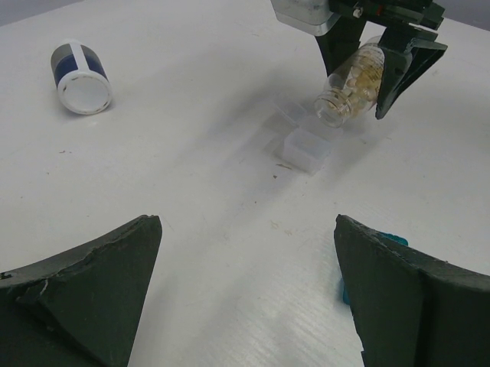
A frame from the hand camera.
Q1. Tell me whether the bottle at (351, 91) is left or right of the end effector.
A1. Right.

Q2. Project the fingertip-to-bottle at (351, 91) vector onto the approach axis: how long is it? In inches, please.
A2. About 6.5 inches.

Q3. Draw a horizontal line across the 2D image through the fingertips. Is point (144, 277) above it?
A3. No.

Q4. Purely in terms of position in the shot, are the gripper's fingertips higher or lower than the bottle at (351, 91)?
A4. Lower.

